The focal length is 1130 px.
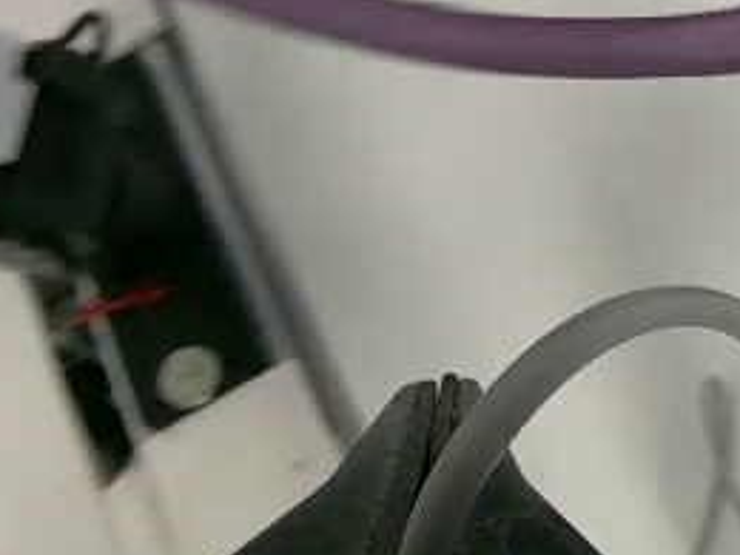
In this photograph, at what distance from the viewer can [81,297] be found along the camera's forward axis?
589mm

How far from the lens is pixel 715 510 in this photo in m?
0.44

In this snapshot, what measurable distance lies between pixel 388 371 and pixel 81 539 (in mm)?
172

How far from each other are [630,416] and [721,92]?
0.490 feet

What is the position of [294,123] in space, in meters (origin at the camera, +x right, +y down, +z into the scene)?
(-0.037, -0.077, 0.572)

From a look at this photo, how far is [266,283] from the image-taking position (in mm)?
553

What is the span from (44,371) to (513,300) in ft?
0.81

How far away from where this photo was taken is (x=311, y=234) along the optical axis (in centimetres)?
55.1

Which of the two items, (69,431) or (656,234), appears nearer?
(656,234)

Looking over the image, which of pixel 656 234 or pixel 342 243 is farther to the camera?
pixel 342 243

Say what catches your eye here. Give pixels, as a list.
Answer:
- purple cable [562, 32]
- cord [624, 320]

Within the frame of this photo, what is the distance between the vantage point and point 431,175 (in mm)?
533

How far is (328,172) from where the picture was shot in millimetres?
556

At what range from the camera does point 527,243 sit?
0.50m

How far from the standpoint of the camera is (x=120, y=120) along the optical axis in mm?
485

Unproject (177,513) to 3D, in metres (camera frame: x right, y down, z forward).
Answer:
(-0.088, 0.109, 0.534)

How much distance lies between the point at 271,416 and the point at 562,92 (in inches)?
7.93

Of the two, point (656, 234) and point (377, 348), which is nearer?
point (656, 234)
